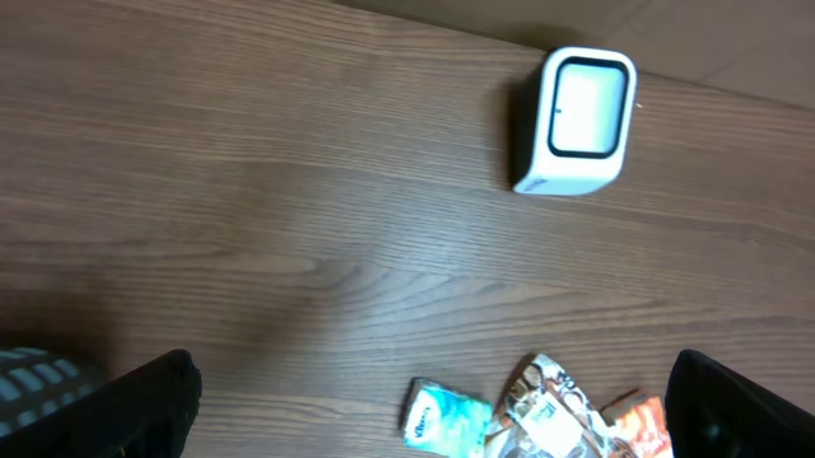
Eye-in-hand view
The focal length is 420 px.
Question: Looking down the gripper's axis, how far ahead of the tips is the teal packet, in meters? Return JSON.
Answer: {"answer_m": 0.184}

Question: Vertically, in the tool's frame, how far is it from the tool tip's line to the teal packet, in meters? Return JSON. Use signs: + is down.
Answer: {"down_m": 0.234}

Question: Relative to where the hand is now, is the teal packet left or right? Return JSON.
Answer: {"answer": "right"}

